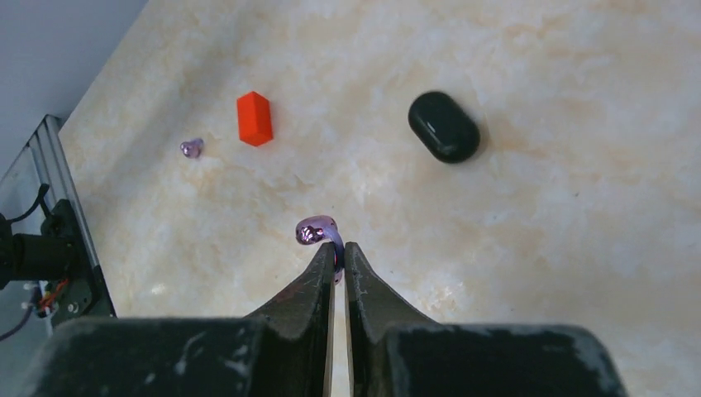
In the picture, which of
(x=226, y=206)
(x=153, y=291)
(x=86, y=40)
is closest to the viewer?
(x=226, y=206)

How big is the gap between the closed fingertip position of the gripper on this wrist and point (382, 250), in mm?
158

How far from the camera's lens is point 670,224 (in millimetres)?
218

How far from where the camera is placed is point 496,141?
27.6 centimetres

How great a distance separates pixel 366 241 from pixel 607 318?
176 millimetres

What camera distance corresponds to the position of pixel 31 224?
59.9 centimetres

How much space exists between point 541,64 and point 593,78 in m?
0.037

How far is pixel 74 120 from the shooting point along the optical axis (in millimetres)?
605

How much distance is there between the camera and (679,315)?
0.683ft

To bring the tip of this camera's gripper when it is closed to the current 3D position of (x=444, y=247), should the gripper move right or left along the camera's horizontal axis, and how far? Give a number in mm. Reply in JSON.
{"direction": "right", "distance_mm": 77}

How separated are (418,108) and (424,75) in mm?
47

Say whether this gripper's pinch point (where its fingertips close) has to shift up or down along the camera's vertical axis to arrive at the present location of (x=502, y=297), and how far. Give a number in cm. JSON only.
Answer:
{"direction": "down", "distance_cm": 4.8}

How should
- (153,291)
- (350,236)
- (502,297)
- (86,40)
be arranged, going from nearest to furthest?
(502,297) < (350,236) < (153,291) < (86,40)

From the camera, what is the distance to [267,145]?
38.5cm

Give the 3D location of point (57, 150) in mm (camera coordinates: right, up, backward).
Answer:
(-507, 86, -611)

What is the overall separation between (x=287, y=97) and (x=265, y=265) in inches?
7.04

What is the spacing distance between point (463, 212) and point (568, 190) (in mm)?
73

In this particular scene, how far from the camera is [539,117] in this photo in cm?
26.5

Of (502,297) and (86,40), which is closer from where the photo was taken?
(502,297)

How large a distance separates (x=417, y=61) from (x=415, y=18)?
0.045m

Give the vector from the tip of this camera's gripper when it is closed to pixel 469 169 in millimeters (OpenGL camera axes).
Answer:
(97, 45, -132)

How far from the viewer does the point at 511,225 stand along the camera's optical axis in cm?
25.9

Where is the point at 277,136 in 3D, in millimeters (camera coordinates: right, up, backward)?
(-78, 68, -381)

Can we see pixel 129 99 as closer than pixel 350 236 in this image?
No

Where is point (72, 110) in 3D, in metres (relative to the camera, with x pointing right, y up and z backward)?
(-0.531, 0.172, -0.673)

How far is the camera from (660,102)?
9.12 inches
